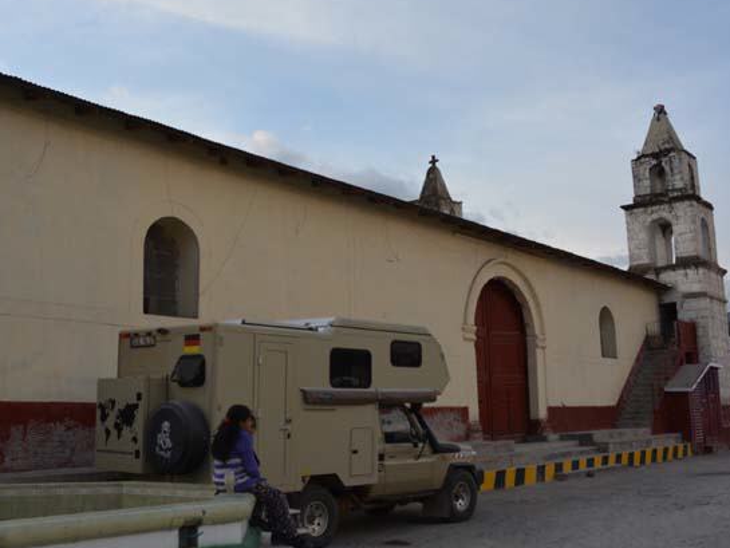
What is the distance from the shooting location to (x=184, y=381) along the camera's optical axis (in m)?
8.78

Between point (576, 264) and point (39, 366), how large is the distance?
1632 cm

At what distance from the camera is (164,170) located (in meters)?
12.7

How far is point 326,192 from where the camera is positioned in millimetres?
15384

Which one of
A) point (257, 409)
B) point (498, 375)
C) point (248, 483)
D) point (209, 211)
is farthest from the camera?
point (498, 375)

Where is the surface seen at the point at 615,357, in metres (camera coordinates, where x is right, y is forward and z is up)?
(7.62, 24.87, -2.53)

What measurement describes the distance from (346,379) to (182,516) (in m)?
6.03

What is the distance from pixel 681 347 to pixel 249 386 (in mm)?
20485

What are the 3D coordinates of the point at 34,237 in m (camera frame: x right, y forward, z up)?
(-4.35, 10.89, 0.48)

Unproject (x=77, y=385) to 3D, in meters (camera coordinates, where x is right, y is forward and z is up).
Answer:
(-3.87, 11.10, -1.49)

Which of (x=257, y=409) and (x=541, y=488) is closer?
(x=257, y=409)

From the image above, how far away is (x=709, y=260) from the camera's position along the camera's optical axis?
91.4 feet

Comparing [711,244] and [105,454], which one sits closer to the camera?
[105,454]

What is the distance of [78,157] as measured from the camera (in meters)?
11.6

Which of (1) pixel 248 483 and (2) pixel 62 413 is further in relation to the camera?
(2) pixel 62 413

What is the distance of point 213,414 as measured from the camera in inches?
335

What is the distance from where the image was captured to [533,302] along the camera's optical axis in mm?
21243

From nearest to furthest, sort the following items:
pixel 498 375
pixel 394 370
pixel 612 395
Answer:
pixel 394 370 < pixel 498 375 < pixel 612 395

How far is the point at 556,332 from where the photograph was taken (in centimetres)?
2189

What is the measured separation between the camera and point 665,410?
24.5m

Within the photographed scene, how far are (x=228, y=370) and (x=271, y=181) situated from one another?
6.28 metres

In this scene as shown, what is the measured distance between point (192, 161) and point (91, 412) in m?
4.26

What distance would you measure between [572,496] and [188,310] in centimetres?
714
